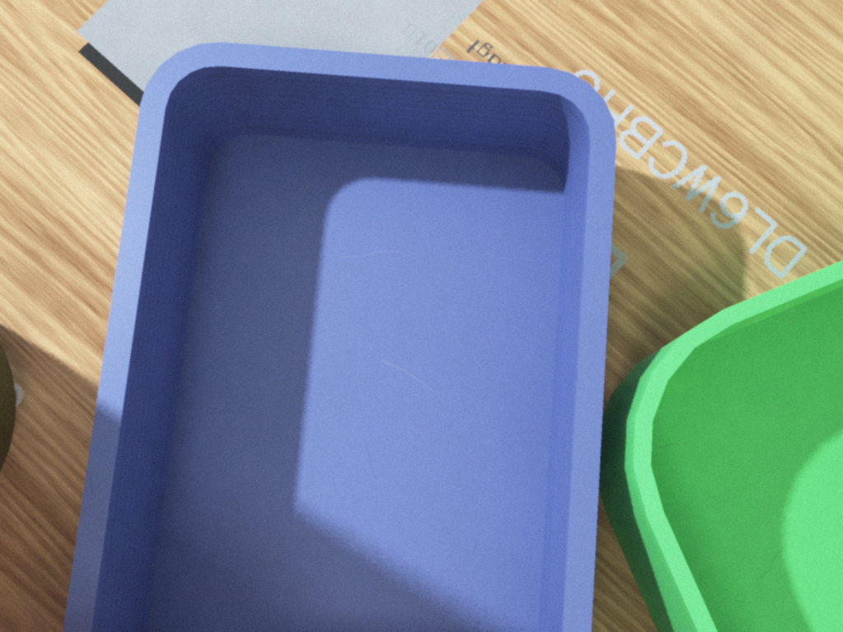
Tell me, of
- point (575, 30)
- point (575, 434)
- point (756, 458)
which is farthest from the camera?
point (575, 30)

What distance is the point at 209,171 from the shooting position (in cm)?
26.7

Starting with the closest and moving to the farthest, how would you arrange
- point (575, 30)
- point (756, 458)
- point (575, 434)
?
point (575, 434)
point (756, 458)
point (575, 30)

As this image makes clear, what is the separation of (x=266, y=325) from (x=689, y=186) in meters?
0.12

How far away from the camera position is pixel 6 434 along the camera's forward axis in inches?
9.98

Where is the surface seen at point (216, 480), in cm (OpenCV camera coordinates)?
(-5.3, 4.3, 25.1)

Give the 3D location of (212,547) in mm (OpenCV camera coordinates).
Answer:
(-54, 59, 248)

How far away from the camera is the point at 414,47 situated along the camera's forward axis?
27.6 centimetres

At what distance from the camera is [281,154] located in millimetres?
268

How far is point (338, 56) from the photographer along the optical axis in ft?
0.74

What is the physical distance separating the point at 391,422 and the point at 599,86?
0.11 m

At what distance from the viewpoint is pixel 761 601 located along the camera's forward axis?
245mm

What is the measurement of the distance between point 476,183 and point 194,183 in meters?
0.08

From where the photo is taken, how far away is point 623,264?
264 mm

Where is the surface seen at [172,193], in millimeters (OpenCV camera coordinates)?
(-61, -30, 235)

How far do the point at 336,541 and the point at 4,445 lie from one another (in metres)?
0.09

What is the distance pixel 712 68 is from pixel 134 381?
17.9cm

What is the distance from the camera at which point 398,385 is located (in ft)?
0.84

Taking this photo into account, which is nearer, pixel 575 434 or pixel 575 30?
pixel 575 434

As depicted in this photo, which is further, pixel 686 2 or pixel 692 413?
pixel 686 2

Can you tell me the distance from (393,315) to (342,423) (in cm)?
3.2

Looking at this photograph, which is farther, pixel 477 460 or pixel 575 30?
pixel 575 30

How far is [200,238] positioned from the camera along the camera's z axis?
0.26 metres
